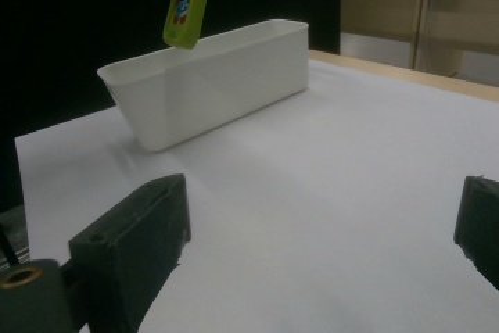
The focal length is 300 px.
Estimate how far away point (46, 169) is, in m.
0.371
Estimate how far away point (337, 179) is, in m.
0.299
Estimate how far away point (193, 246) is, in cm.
25.0
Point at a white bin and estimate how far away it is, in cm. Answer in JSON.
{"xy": [182, 90], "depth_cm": 35.3}
